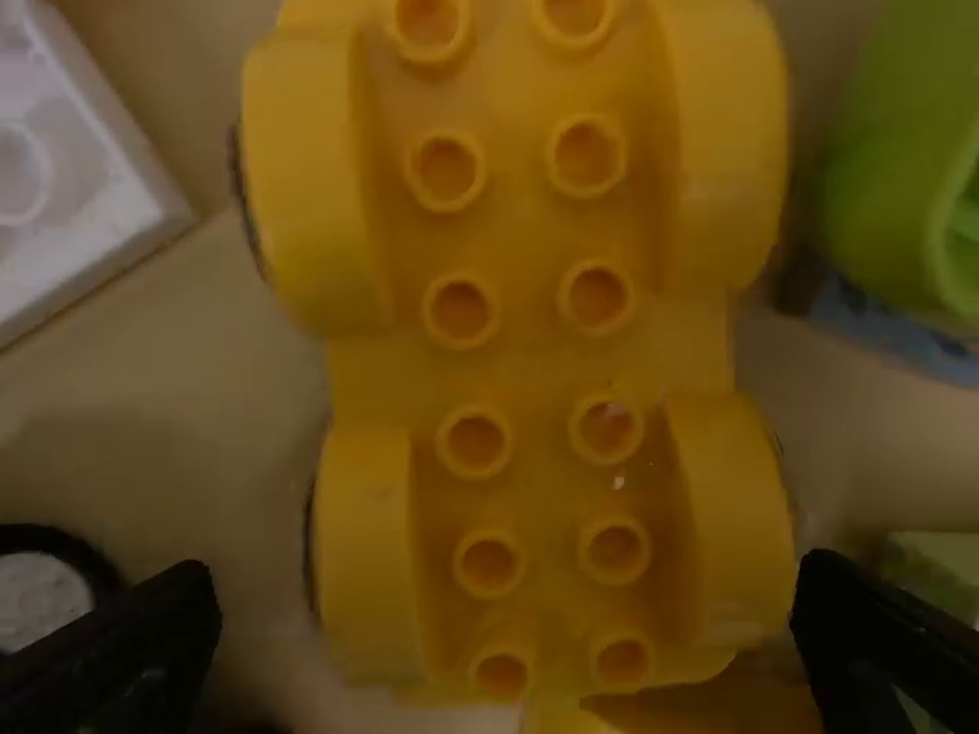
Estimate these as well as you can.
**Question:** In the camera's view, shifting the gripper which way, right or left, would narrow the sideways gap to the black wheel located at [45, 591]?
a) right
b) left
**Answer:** b) left

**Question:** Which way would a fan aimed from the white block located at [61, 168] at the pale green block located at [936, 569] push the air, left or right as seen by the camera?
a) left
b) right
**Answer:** b) right

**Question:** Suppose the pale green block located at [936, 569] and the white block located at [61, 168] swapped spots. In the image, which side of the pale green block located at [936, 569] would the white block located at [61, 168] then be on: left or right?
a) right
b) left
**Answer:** a) right

